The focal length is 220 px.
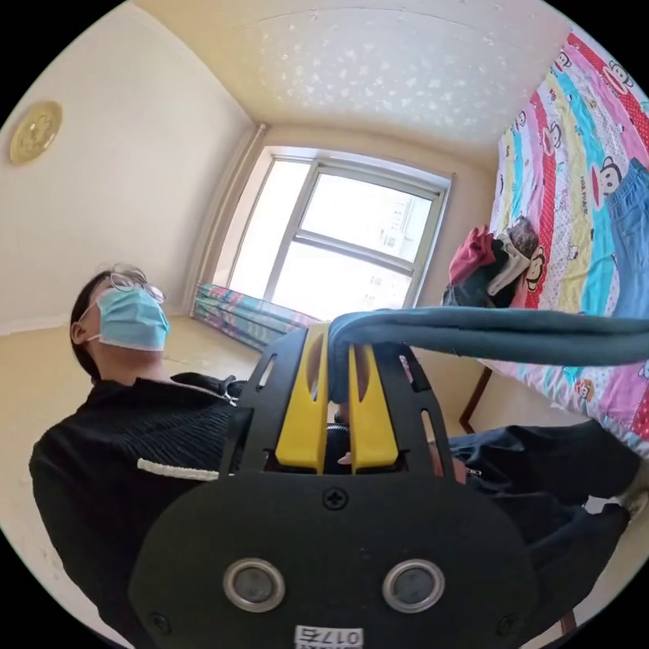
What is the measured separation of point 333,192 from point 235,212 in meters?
0.93

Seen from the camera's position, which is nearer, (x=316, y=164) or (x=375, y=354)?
(x=375, y=354)

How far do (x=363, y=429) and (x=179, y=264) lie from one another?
2.32 meters

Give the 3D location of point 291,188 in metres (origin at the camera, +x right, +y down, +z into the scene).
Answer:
(-0.322, -1.295, 1.865)

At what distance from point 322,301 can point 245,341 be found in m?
0.73

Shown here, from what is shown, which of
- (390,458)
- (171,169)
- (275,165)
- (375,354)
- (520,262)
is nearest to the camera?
(390,458)

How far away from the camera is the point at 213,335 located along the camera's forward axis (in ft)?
5.88

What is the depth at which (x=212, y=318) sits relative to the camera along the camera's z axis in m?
1.86

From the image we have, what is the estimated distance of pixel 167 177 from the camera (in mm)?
1267

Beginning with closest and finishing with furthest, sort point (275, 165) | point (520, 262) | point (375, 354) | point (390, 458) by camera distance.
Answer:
point (390, 458) < point (375, 354) < point (520, 262) < point (275, 165)

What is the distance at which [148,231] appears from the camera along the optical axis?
1359 mm

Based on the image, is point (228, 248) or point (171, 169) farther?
point (228, 248)

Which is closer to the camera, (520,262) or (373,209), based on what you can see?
(520,262)

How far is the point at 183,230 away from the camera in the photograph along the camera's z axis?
167.5 centimetres

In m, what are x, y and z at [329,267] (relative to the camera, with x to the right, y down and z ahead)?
(0.037, -0.477, 1.801)

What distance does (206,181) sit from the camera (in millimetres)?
1619

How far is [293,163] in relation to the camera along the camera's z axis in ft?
6.02

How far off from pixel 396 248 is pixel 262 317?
1183 mm

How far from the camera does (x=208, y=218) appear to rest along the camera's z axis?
1830mm

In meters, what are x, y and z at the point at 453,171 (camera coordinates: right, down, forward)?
(0.973, -1.187, 1.258)

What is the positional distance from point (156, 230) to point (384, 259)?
6.229 feet

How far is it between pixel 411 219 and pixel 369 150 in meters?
0.67

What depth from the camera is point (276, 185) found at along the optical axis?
1.91 m
